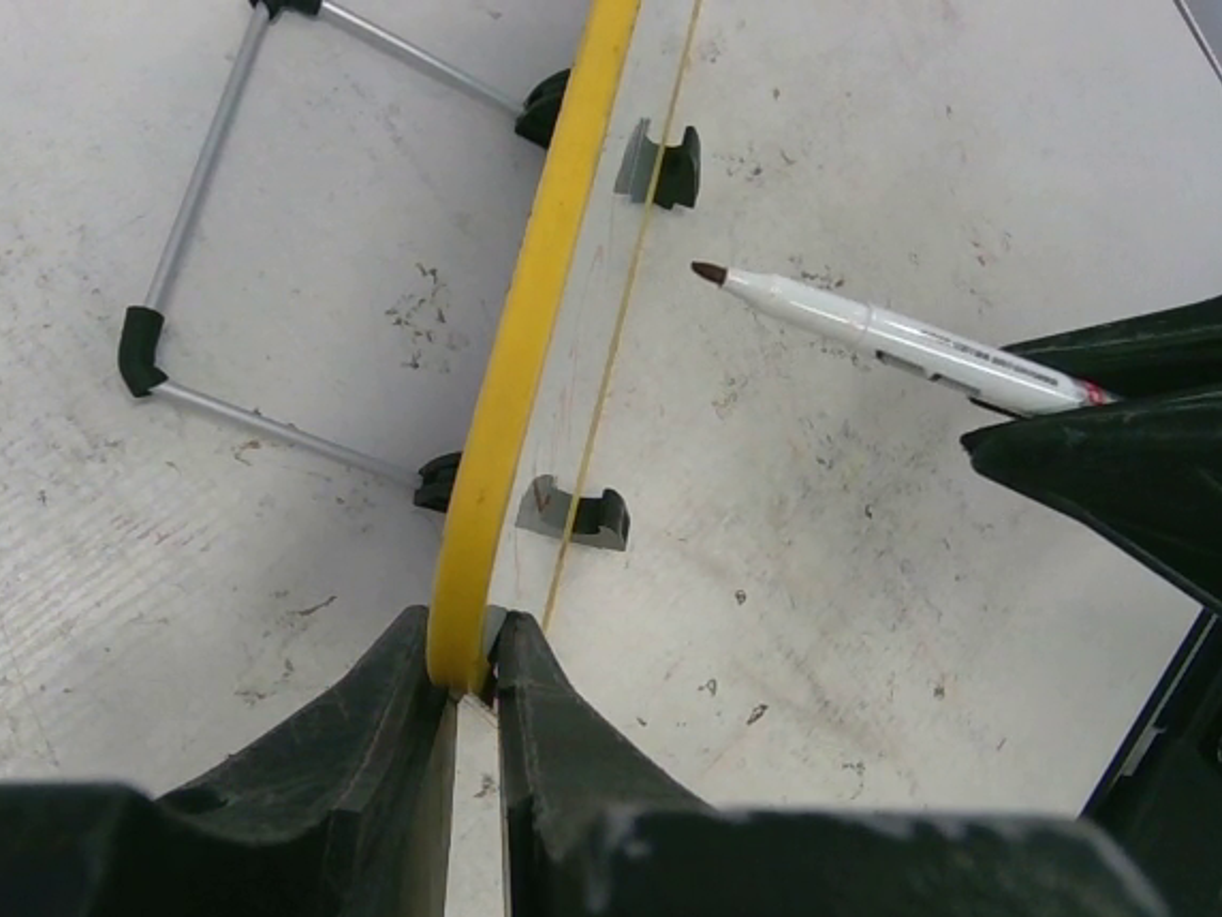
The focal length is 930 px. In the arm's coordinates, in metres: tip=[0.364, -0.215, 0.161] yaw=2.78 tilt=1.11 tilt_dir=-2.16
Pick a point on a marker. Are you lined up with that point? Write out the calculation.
Marker: at (1009, 383)
Where the gripper would land, going straight down: (292, 655)
Gap right in the image ≈ 0.103 m
Gap up in the image ≈ 0.050 m
Image right, in the arm's axes = (cos(yaw), sin(yaw)) = (cos(2.78), sin(2.78)) = (-0.935, 0.354)
Image up, in the arm's axes = (-sin(yaw), cos(yaw)) = (-0.354, -0.935)
Move = gap right · image right + gap up · image up = 0.103 · (-0.935, 0.354) + 0.050 · (-0.354, -0.935) = (-0.114, -0.010) m
Target = tip + move = (0.364, -0.215) + (-0.114, -0.010) = (0.250, -0.225) m
Distance to move = √((-0.114)² + (-0.010)²) = 0.114 m
Lined up (within 0.02 m)? 0.114 ≥ 0.02, so no
